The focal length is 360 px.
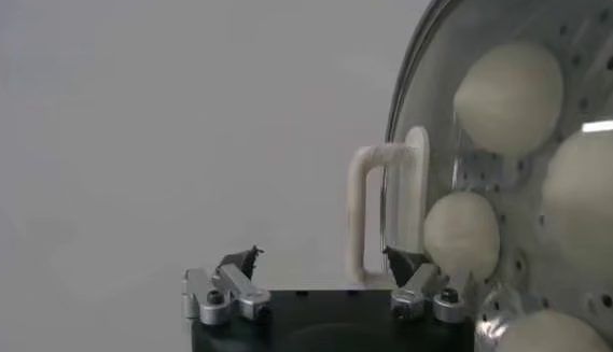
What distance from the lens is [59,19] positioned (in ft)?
1.55

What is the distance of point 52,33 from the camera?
0.47 metres

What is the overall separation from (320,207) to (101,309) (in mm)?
331

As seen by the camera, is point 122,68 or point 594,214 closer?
point 594,214

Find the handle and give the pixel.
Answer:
(357, 209)

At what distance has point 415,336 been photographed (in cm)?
13.7

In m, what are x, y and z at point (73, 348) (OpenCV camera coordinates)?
(-0.318, 0.235, 0.477)

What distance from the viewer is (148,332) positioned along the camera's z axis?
0.48 metres

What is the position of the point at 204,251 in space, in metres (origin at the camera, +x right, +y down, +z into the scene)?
(-0.141, 0.104, 0.487)

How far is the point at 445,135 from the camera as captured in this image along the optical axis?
0.31m

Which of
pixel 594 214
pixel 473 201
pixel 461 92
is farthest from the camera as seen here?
pixel 473 201

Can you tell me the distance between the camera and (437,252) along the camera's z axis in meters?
0.29

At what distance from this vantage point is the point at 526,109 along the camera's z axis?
22.4cm

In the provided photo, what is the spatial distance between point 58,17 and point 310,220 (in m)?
0.44

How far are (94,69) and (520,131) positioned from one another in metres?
0.51

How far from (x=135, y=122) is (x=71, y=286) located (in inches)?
9.52

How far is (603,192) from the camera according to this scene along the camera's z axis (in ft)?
0.46

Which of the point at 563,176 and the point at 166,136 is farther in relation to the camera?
the point at 166,136
